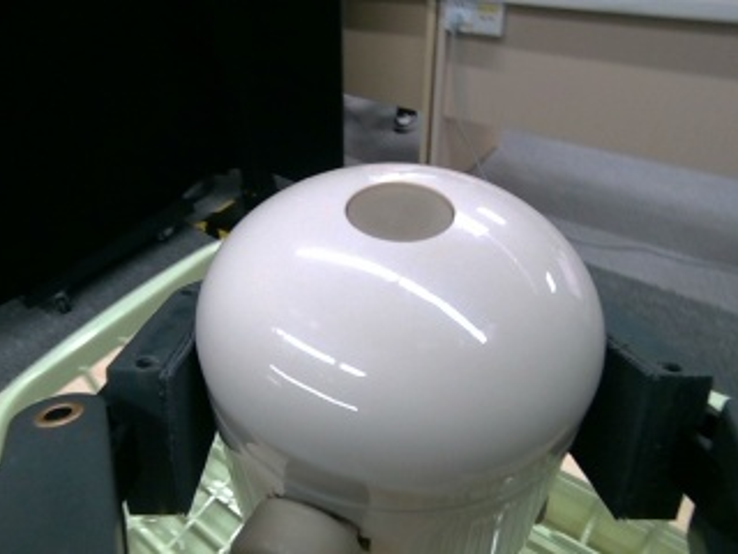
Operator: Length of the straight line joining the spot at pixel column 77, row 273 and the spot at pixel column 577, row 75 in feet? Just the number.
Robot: 4.7
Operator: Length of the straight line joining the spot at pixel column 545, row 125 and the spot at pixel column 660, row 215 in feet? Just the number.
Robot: 2.0
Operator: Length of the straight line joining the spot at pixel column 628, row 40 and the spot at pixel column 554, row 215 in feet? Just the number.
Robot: 2.1
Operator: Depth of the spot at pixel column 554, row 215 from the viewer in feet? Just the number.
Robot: 5.8
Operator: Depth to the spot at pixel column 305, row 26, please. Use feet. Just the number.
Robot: 3.9
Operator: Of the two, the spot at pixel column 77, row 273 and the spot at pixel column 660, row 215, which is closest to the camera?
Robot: spot at pixel column 77, row 273
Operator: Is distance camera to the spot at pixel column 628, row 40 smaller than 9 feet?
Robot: Yes.
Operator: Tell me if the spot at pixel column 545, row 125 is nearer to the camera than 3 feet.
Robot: No.
